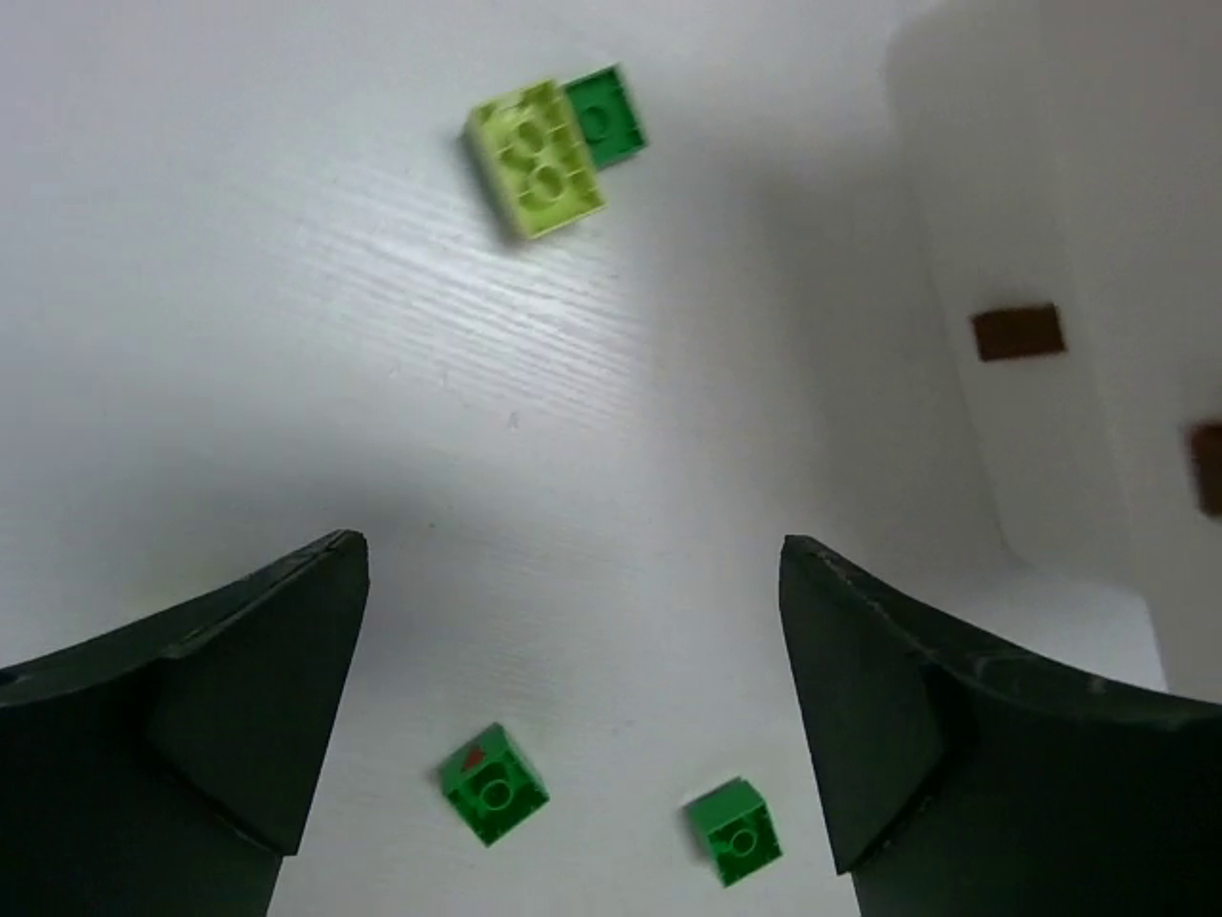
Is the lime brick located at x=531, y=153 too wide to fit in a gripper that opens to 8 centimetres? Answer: No.
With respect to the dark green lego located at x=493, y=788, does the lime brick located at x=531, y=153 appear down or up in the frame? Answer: up
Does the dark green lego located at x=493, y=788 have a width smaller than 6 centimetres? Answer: Yes.
